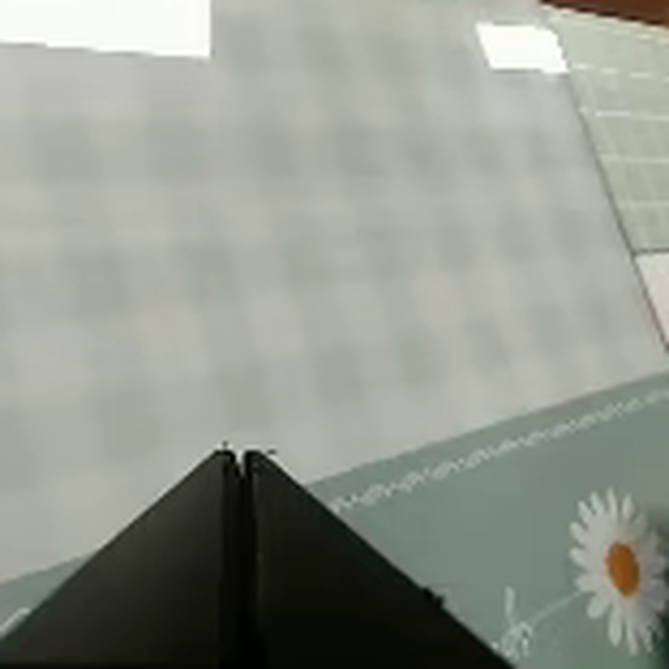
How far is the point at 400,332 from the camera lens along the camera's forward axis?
68.1 centimetres

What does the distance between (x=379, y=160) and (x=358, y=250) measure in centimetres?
8.1

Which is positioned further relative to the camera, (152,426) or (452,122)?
(452,122)

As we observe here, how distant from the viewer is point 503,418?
2.374ft

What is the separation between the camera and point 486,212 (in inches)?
30.96

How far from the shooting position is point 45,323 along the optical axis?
19.93 inches

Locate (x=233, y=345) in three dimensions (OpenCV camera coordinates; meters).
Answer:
(-0.057, 0.006, 0.584)

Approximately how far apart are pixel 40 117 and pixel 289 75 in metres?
0.20

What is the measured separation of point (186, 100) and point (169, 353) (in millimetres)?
164

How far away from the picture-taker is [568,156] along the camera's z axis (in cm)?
89.0

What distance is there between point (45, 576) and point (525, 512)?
1.162ft

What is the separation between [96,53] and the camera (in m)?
0.58

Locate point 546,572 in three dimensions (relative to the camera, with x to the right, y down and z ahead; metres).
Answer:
(0.141, 0.159, 0.703)

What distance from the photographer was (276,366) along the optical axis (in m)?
0.60

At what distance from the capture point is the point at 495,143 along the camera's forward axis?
0.82 m

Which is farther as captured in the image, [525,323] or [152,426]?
[525,323]

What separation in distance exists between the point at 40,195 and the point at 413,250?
11.04 inches

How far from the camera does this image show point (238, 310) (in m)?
0.59

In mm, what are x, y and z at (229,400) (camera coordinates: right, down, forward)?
(-58, 37, 570)

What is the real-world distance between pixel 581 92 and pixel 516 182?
0.17 m
